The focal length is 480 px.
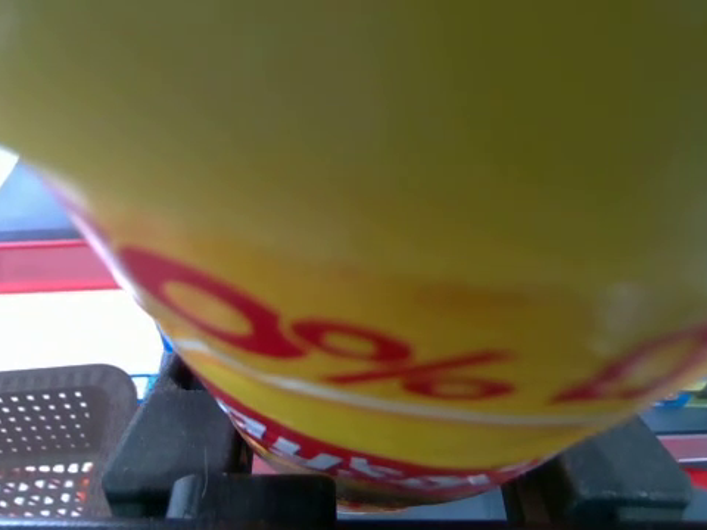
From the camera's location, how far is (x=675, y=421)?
0.564 m

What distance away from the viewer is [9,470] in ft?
1.064

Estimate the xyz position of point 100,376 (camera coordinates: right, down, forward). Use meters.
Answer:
(-0.162, 0.071, 0.301)

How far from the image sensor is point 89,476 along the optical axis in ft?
1.055

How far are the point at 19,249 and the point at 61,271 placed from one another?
0.030m

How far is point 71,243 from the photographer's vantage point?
1.076 ft

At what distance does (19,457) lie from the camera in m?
0.327

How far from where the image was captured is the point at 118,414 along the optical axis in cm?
28.7

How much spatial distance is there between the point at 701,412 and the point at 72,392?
0.640 metres

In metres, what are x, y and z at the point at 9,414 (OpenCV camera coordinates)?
(-0.227, 0.099, 0.307)

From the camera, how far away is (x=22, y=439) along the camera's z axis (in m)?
0.320

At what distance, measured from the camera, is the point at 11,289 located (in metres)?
0.336

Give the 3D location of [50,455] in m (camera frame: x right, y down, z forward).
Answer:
(-0.213, 0.134, 0.328)

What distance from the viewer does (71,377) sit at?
0.302m
